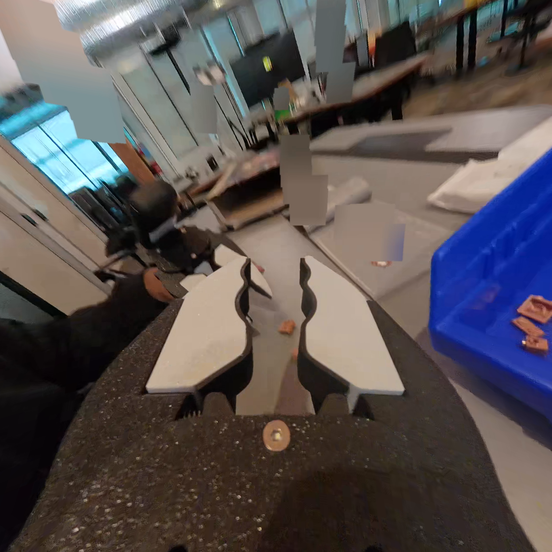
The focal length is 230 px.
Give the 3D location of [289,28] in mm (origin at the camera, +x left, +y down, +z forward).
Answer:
(-242, -4475, 4194)

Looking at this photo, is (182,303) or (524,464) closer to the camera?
(182,303)

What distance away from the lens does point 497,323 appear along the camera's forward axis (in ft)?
0.598

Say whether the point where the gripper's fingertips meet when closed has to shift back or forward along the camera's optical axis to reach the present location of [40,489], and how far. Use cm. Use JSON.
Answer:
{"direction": "forward", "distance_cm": 6.3}

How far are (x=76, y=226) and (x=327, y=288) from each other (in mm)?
4337

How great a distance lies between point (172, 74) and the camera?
4.707m

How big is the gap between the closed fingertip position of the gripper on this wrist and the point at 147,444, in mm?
109

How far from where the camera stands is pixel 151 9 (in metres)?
3.636

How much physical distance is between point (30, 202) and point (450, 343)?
4.074 metres

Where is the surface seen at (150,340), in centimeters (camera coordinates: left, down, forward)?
(4.1, 2.1, 7.5)

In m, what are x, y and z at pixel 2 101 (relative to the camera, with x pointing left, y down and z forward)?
(3.560, -2.277, 3.014)

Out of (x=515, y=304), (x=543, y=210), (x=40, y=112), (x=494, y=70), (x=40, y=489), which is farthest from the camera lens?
(x=40, y=112)

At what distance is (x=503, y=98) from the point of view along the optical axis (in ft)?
7.705

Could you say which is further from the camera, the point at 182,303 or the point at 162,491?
the point at 182,303

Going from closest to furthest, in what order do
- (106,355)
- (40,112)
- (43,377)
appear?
1. (43,377)
2. (106,355)
3. (40,112)

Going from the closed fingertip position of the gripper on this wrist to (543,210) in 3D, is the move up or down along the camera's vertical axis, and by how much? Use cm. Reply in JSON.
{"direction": "up", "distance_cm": 3.8}

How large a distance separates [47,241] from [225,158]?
222.0 centimetres

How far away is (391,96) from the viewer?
2242 millimetres

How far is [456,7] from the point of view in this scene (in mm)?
3238

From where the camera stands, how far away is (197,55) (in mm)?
4717

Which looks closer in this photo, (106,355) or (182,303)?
(182,303)

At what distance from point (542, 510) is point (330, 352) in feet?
0.513

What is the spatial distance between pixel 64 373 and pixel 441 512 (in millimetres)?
468

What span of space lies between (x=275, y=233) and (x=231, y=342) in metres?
0.405

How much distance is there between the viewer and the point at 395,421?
5.6 cm

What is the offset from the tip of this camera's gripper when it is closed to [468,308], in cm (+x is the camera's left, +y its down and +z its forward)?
(-13.2, 3.2, 1.4)

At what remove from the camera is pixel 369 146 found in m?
0.595
